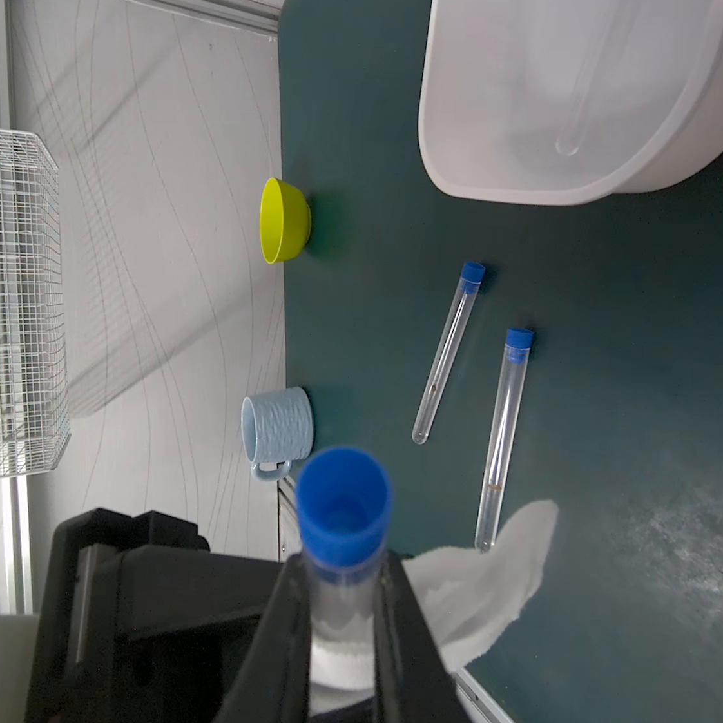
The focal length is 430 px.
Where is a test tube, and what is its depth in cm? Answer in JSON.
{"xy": [470, 276], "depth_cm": 31.6}
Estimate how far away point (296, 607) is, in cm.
8.0
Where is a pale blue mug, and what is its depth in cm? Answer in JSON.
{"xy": [277, 415], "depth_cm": 59.7}
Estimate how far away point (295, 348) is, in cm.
67.5
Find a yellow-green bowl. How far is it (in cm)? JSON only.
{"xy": [285, 209], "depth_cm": 57.8}
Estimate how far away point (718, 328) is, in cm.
19.4
